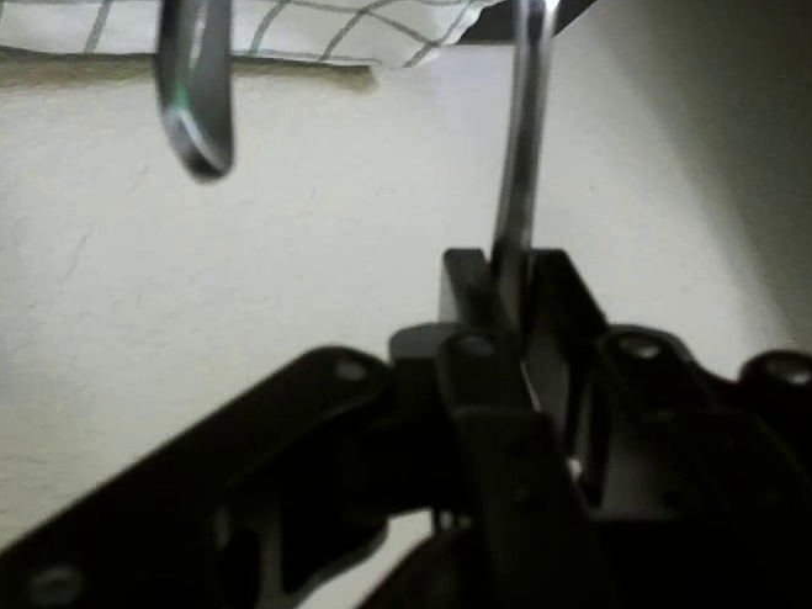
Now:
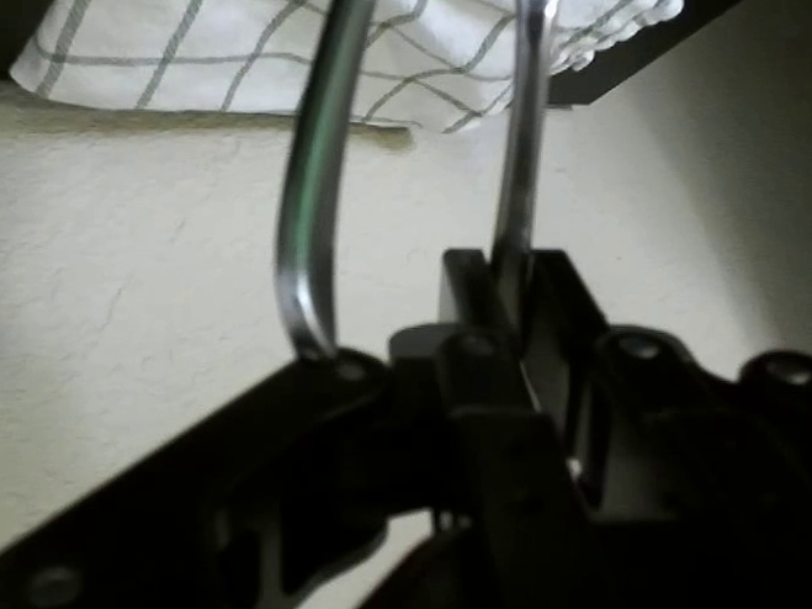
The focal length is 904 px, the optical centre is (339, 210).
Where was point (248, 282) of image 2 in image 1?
[214, 226]
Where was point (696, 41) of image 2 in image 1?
out of view
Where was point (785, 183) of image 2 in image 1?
[758, 108]
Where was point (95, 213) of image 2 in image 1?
[54, 164]
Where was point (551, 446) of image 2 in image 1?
on the gripper
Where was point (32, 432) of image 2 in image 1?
[2, 379]
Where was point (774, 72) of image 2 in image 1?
[741, 0]
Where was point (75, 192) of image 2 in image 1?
[33, 144]
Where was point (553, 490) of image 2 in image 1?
on the gripper
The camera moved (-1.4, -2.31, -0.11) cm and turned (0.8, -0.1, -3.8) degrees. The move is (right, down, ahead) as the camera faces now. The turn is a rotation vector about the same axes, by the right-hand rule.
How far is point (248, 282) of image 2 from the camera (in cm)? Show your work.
Match in image 1: (214, 226)
Lens distortion: small
Corrected for the turn = (214, 226) rotated by (-0.8, 0.1, 3.8) degrees = (214, 230)
Shift in y = 230 - 282 = -52 px
Pixels from centre = 230 - 210 = 20 px
Depth = (focal length * move down - pixels from centre * move ahead) / shift = (904 * (-2.31) - 20 * (-0.11)) / (-52) = (-2088.24 - (-2.2)) / (-52) = -2086.04 / (-52) = 40.1 cm
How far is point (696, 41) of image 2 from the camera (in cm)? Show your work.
Match in image 1: out of view, so can't triangulate
Depth ~ 61.6 cm
